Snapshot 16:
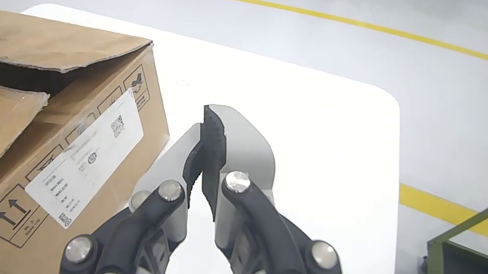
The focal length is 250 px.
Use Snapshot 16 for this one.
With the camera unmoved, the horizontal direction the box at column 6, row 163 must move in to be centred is right.
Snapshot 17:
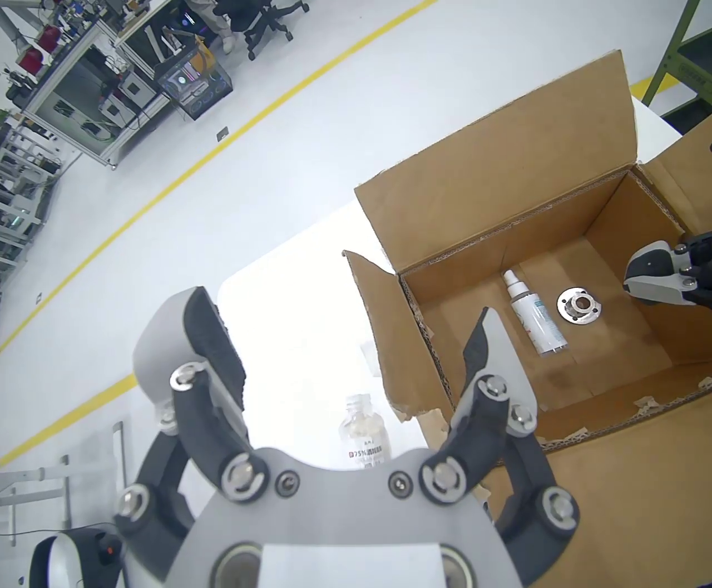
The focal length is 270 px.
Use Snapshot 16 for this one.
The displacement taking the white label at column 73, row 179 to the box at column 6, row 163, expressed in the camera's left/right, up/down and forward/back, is 0.022 meters left, 0.020 meters up and 0.046 meters back.
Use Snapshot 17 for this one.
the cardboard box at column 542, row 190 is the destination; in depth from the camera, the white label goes closer
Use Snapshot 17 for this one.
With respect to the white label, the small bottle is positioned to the right in the frame.
